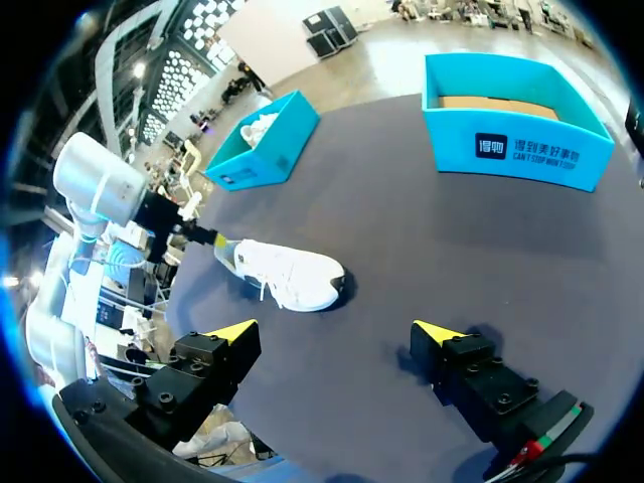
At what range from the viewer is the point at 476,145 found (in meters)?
0.26

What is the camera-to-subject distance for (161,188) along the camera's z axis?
3.80 meters

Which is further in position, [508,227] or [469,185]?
[469,185]

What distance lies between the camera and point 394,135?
44.7 cm

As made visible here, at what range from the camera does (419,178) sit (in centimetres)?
37.1

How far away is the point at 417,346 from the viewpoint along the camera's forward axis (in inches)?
4.03

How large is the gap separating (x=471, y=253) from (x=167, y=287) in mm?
3844

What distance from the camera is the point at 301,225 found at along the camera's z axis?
473mm

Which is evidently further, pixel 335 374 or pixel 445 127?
pixel 335 374

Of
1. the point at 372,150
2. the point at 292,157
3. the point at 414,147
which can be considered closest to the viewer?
the point at 414,147

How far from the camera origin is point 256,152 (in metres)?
0.48

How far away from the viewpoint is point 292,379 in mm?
333

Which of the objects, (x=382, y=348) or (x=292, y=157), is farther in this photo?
(x=292, y=157)

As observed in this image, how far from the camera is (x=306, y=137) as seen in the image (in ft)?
2.02

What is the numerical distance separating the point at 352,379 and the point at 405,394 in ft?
0.29

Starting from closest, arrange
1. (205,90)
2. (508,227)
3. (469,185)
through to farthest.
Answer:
(508,227) < (469,185) < (205,90)

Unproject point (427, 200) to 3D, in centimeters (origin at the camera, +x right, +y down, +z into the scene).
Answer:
(16.1, -8.3, 34.6)

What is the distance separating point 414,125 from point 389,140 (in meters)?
0.08

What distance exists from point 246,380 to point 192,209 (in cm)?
250.7

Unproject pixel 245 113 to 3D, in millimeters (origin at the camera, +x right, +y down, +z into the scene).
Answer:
(-2210, -3250, 4026)

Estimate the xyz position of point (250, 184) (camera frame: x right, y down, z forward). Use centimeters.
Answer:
(-29.4, -21.4, 65.7)

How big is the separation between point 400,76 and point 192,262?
301.9cm

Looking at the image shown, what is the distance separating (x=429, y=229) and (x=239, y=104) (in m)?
6.88
